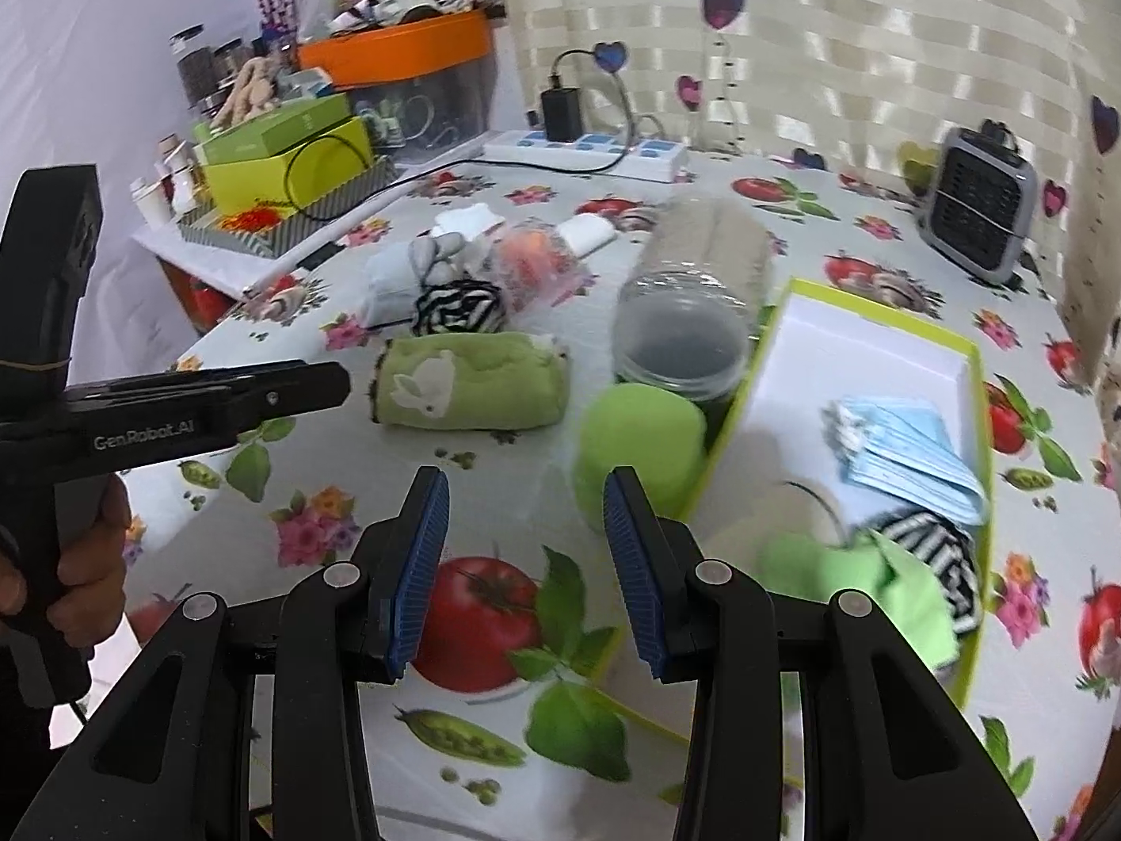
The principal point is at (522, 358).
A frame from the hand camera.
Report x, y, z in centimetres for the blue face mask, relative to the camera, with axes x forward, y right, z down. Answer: (17.6, 17.1, 3.9)
